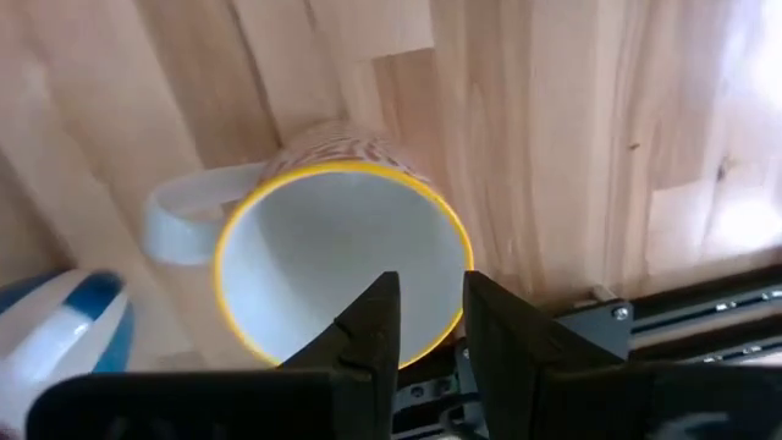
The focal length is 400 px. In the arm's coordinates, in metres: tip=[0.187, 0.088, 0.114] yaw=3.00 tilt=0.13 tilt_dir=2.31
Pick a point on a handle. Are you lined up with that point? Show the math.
Handle: at (180, 238)
Where the gripper would land: (395, 159)
Offset right in the picture ≈ -0.120 m
Offset up in the picture ≈ -0.037 m
Picture right, in the arm's axes = (cos(yaw), sin(yaw)) = (cos(3.00), sin(3.00)) = (-0.990, 0.141)
Picture up, in the arm's axes = (-sin(yaw), cos(yaw)) = (-0.141, -0.990)
Move = offset right · picture right + offset up · picture up = -0.120 · (-0.990, 0.141) + (-0.037) · (-0.141, -0.990) = (0.124, 0.020) m
Target = tip + move = (0.187, 0.088) + (0.124, 0.020) = (0.311, 0.108) m
Distance to move = √(0.124² + 0.020²) = 0.126 m
Lined up (within 0.02 m)? 0.126 ≥ 0.02, so no
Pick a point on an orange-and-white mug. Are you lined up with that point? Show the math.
Orange-and-white mug: at (340, 219)
Where the gripper would land: (395, 159)
Offset right in the picture ≈ -0.032 m
Offset up in the picture ≈ -0.028 m
Picture right, in the arm's axes = (cos(yaw), sin(yaw)) = (cos(3.00), sin(3.00)) = (-0.990, 0.141)
Picture up, in the arm's axes = (-sin(yaw), cos(yaw)) = (-0.141, -0.990)
Move = offset right · picture right + offset up · picture up = -0.032 · (-0.990, 0.141) + (-0.028) · (-0.141, -0.990) = (0.036, 0.023) m
Target = tip + move = (0.187, 0.088) + (0.036, 0.023) = (0.223, 0.111) m
Distance to move = √(0.036² + 0.023²) = 0.043 m
Lined up (within 0.02 m)? 0.043 ≥ 0.02, so no
